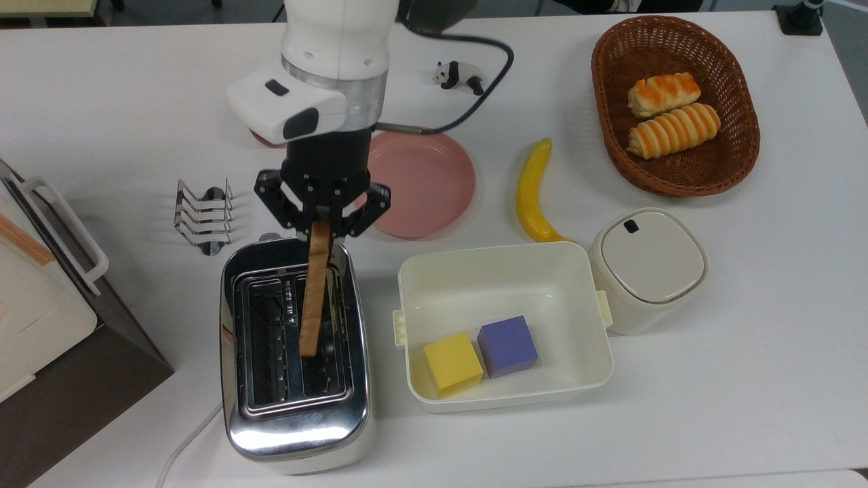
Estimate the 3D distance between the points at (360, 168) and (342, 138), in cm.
4.2
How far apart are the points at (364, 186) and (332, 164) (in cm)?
5.5
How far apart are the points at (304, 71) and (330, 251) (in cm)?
21.7
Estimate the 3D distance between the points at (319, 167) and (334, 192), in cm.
4.5
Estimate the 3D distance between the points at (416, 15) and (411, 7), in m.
0.012
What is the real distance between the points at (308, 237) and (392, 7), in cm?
25.6
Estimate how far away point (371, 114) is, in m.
0.503
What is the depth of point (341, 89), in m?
0.468
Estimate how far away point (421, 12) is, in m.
0.528
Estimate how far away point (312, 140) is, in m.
0.508
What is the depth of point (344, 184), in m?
0.570
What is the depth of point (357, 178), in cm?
56.6
